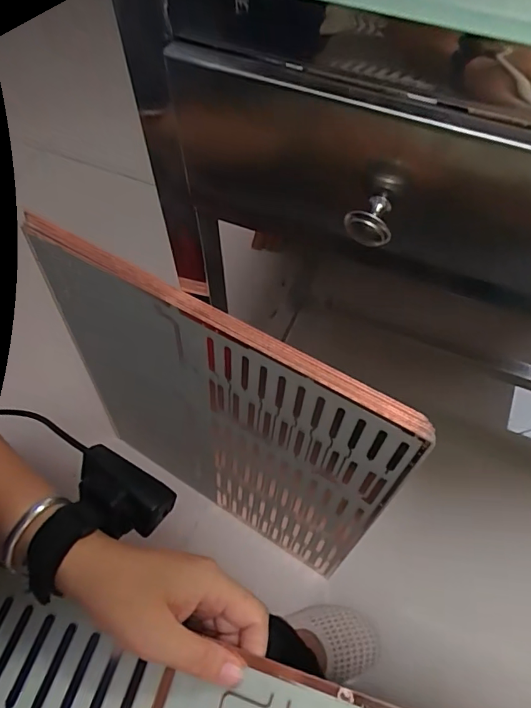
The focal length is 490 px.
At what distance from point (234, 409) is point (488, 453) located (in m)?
0.573

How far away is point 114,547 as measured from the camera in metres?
0.307

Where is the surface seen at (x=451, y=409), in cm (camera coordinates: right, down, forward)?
(34.4, 10.2, 90.0)

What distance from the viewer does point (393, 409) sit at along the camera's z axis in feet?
1.258

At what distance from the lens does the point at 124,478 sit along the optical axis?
0.342 m

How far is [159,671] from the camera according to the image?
289mm

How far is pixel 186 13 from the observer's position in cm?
23.3

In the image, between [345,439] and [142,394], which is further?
[142,394]

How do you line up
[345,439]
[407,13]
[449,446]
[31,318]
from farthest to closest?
1. [449,446]
2. [31,318]
3. [345,439]
4. [407,13]

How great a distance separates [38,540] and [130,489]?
0.063 meters

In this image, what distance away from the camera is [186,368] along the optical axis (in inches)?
20.10

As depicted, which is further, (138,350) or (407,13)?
(138,350)

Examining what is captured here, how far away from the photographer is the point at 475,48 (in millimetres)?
200

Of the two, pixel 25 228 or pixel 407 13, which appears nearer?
pixel 407 13

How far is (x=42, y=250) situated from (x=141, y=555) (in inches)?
13.11

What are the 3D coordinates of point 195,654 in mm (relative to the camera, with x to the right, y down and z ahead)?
(-39, 169, 274)

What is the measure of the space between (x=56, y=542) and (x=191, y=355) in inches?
8.83

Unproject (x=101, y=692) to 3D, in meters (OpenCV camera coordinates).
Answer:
(-0.099, 0.205, 0.295)

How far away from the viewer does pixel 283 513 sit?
66.1 centimetres

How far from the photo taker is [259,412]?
0.494 metres

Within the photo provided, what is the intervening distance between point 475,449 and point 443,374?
0.150 meters

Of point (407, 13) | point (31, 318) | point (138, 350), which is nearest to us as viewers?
point (407, 13)

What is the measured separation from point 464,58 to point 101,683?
38.7cm
